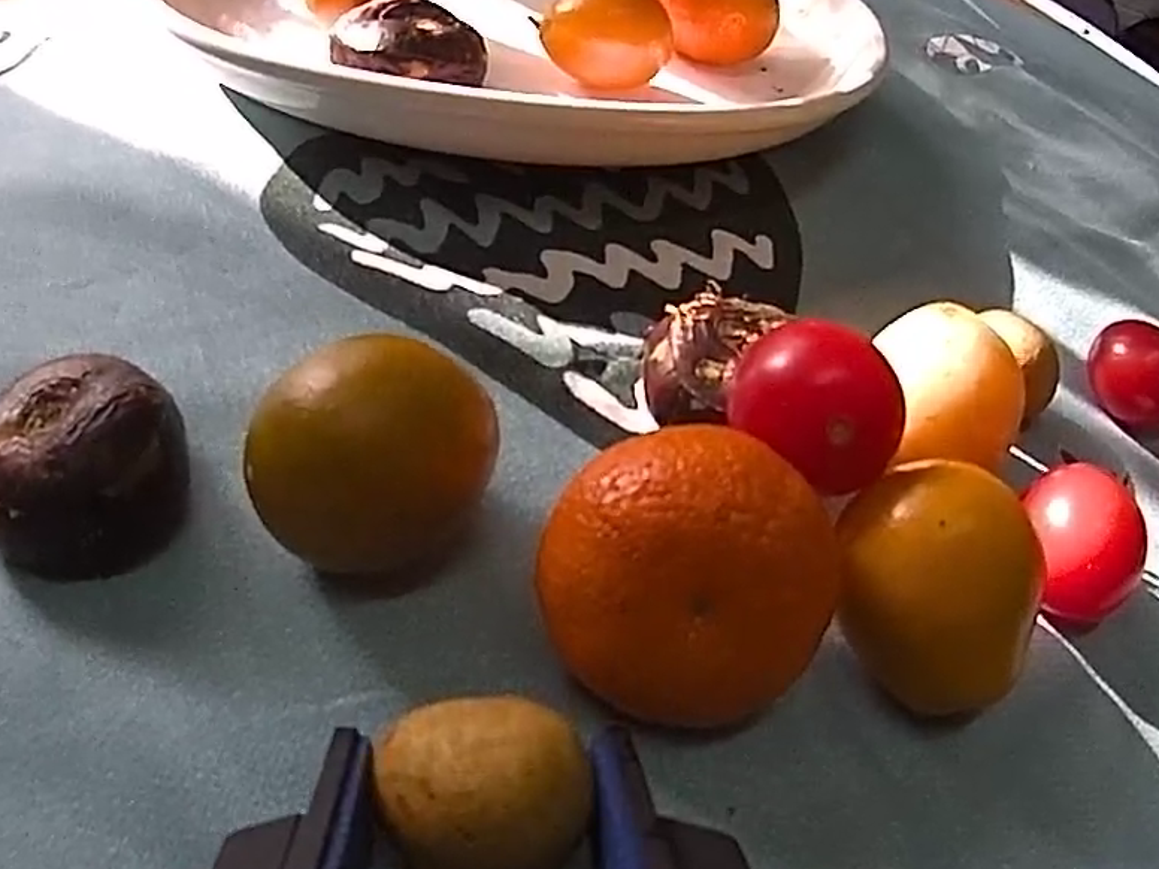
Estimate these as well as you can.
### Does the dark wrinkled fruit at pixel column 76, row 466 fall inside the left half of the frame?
Yes.

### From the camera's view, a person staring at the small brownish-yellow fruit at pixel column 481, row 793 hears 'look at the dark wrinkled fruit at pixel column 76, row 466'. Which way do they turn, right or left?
Left.

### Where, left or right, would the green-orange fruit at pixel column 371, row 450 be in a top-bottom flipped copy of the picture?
Left.

